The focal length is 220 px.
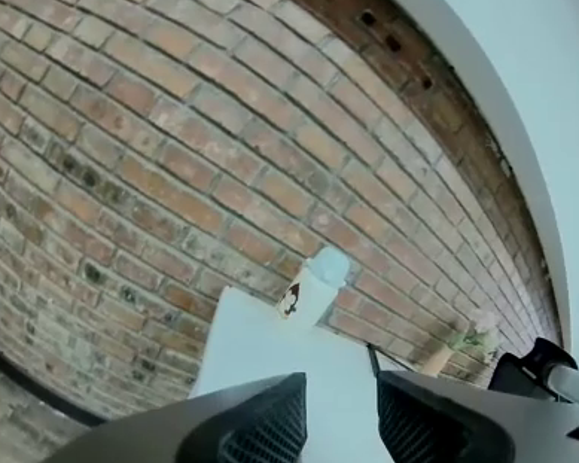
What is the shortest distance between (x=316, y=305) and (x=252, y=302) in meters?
0.142

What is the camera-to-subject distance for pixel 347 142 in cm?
43.3

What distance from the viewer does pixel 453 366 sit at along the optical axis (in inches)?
25.19

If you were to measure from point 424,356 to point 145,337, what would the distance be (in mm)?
833

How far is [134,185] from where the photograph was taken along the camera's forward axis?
1.323 ft

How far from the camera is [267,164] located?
0.427m

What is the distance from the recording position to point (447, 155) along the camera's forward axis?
0.461 m

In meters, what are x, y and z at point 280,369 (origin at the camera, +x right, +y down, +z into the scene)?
(-0.021, 0.213, 0.312)

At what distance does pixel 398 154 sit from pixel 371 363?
0.504 m

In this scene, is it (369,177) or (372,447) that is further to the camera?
(369,177)

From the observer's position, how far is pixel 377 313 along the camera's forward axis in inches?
20.82

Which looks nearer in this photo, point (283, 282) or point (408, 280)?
point (283, 282)

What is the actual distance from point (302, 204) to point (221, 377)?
12.98 inches

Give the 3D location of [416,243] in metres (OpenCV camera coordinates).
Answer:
(0.313, 0.024, 0.501)

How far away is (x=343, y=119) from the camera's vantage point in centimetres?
42.3

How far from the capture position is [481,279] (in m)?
0.564

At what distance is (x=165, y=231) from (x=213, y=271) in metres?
0.121

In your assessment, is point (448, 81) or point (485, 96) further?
point (448, 81)

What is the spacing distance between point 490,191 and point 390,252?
0.382 m

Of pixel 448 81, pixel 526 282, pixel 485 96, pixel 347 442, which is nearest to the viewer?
pixel 347 442

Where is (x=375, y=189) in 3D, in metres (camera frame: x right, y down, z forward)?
(0.182, -0.094, 0.461)

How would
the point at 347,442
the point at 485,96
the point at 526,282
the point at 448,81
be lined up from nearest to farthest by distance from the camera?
the point at 347,442, the point at 485,96, the point at 448,81, the point at 526,282

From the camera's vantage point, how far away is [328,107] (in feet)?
1.363
